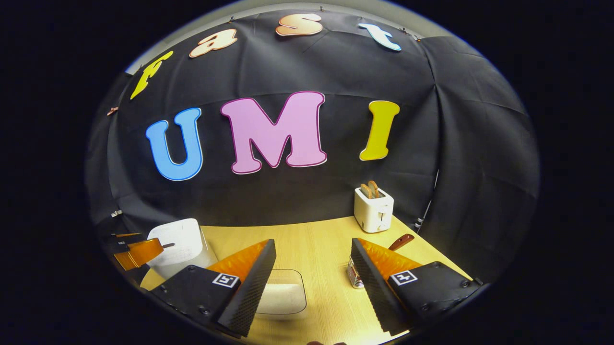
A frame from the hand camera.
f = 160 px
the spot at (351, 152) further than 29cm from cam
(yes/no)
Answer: yes
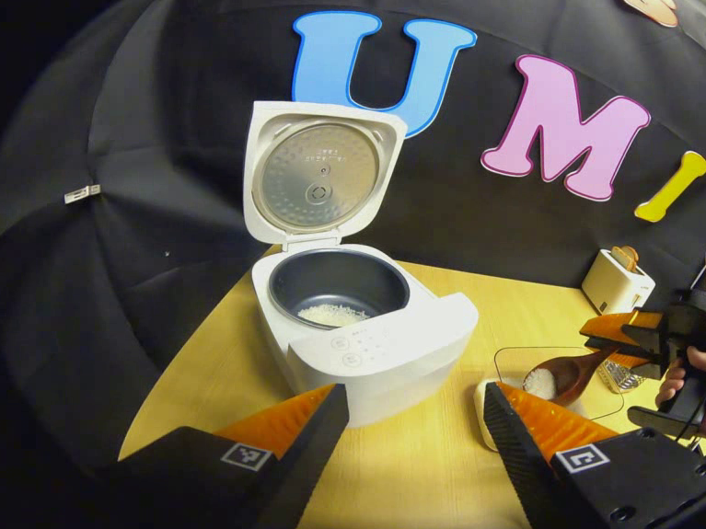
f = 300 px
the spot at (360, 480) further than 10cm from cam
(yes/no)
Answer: yes
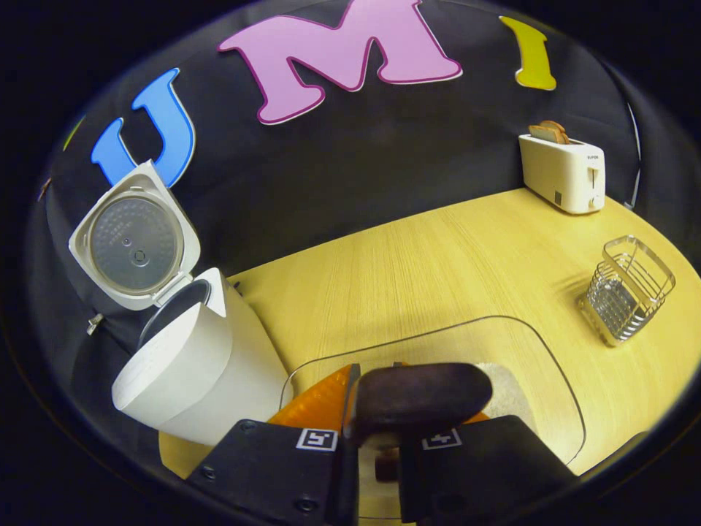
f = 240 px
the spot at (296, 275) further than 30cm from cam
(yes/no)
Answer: yes
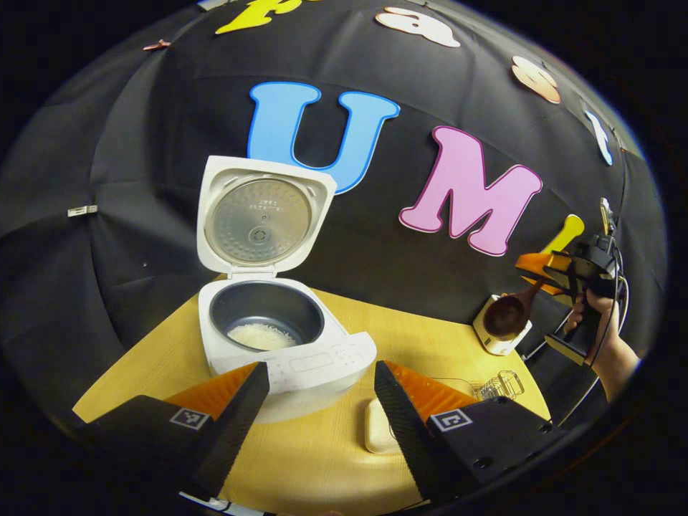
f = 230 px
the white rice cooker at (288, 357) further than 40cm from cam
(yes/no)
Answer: no
